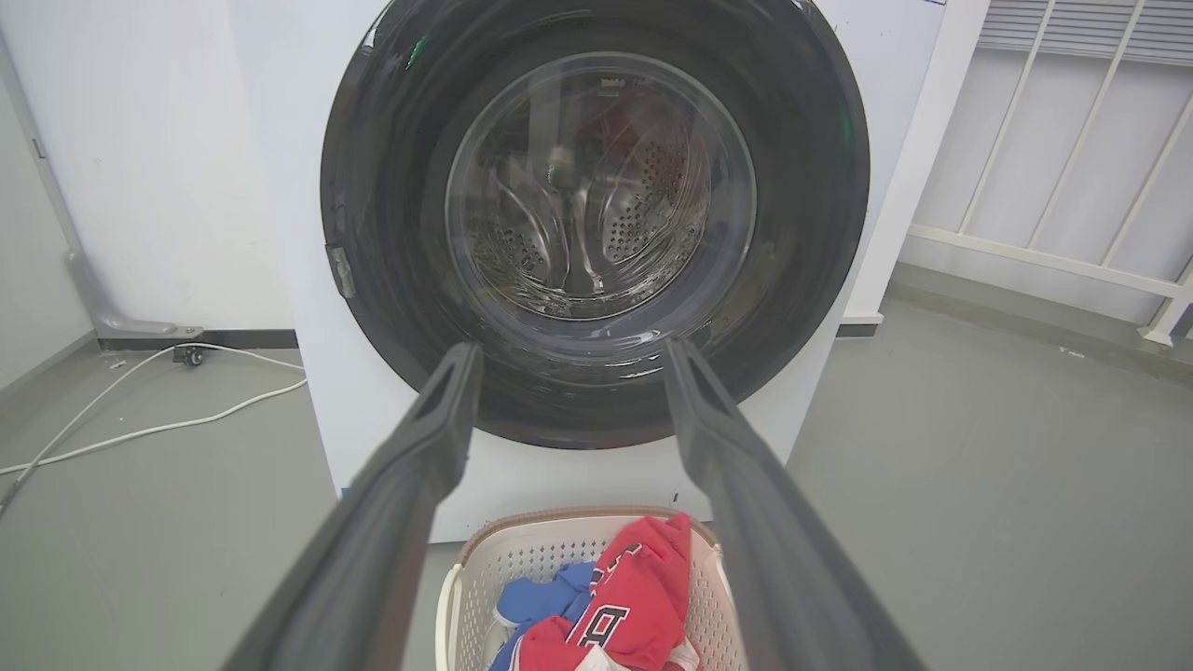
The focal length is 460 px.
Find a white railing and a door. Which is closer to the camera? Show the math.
White railing: pixel (1083, 137), depth ≈ 144.2 cm
Door: pixel (373, 234), depth ≈ 39.4 cm
Compare the depths: 39.4 < 144.2
Answer: door
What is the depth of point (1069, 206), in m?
1.53
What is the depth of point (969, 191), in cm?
167.4
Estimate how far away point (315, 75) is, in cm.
35.5
